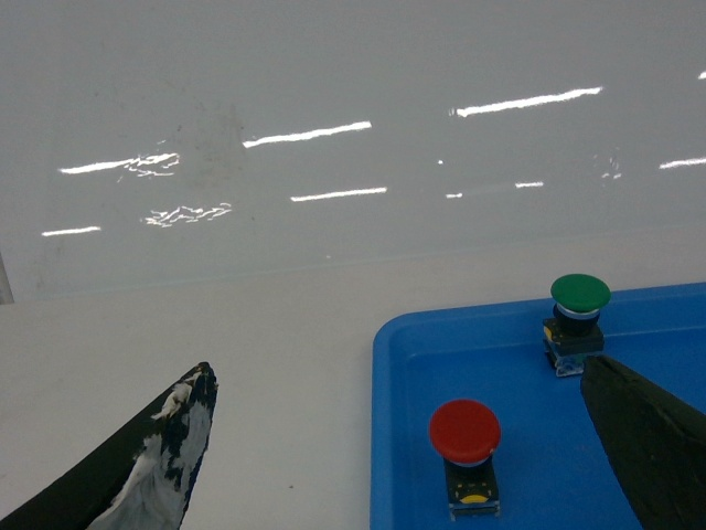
If the photo is revealed on screen with a downward wipe, which of the green button at (581, 293) or the red button at (464, 427) shows up first?
The green button.
If this image were projected onto a thin translucent screen, which side of the green button at (581, 293) would the red button at (464, 427) seem to be on, right or left, to someone standing beside the projector?
Left.
Of the red button at (464, 427) or the green button at (581, 293), which would a left-moving sweep hit last?
The red button.
